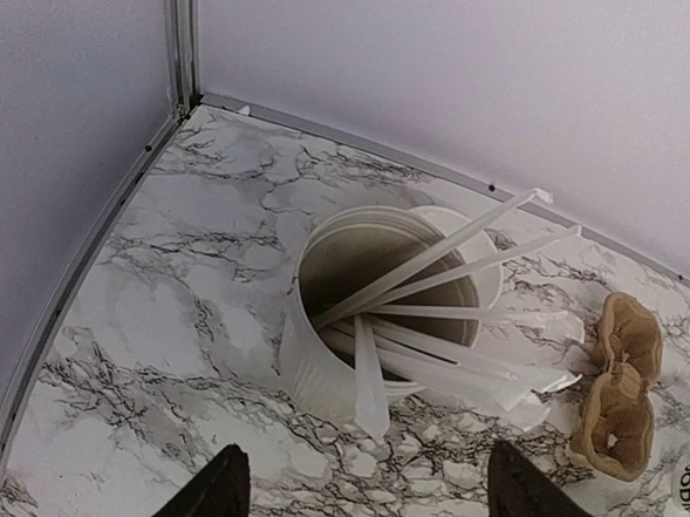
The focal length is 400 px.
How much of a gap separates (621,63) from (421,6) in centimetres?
22.3

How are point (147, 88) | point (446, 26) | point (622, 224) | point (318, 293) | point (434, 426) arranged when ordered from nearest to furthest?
point (318, 293) → point (434, 426) → point (446, 26) → point (147, 88) → point (622, 224)

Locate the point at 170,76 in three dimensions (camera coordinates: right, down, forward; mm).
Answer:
(-231, -237, 449)

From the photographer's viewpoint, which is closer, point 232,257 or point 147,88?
point 232,257

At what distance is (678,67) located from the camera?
28.3 cm

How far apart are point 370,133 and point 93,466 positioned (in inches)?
18.77

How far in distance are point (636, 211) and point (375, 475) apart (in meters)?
0.497

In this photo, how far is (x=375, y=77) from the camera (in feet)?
1.401

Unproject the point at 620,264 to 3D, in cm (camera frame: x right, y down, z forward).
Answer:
(39.6, 0.9, 47.5)

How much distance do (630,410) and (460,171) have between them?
36.8cm

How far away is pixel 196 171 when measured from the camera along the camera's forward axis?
406mm

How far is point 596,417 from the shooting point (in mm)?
303

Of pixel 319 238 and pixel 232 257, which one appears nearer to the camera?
pixel 319 238

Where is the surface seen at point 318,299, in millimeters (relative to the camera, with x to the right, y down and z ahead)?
(-21, 31, 300)

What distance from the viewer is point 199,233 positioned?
1.218ft

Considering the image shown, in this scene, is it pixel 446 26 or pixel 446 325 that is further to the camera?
pixel 446 26

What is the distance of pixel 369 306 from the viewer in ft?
0.873

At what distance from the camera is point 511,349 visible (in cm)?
37.4

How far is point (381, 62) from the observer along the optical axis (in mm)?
407

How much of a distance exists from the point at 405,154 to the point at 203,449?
1.325ft

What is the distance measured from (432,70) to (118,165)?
0.381m

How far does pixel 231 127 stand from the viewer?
1.471 ft

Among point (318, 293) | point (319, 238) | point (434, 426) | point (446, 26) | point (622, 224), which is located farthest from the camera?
point (622, 224)
